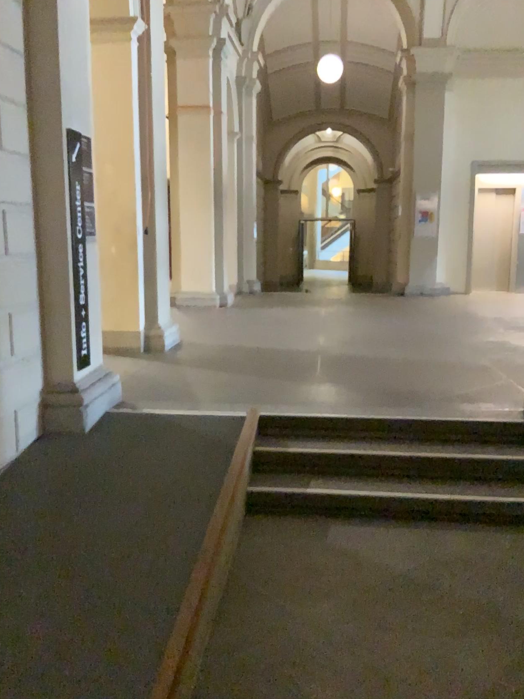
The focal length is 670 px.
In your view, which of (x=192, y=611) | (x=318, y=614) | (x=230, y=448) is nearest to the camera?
(x=192, y=611)

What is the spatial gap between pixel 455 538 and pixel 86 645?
2.04 meters

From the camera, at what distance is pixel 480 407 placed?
457 centimetres

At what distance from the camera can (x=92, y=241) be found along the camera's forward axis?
4457mm

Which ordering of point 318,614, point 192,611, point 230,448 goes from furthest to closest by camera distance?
point 230,448 > point 318,614 > point 192,611

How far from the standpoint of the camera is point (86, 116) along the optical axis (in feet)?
13.9

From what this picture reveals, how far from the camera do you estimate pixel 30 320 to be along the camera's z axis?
3976 mm

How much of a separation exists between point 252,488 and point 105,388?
119 cm

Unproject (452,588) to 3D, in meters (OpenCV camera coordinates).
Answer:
(0.86, 1.08, 3.05)

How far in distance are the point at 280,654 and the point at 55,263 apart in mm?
2702

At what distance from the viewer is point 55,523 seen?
122 inches

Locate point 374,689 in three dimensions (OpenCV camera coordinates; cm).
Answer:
(40, 120, 239)

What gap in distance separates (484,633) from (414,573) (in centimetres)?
50

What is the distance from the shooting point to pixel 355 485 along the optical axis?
4.02 metres

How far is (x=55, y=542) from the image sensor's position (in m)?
2.94

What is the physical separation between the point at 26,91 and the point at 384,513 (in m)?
3.20

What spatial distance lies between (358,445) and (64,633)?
239 centimetres

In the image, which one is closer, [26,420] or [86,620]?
[86,620]

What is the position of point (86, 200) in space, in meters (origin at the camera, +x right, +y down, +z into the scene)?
(-1.14, -0.96, 4.33)

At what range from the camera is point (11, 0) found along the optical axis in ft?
11.9

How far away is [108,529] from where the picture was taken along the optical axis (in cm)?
304

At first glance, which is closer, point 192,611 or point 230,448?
point 192,611
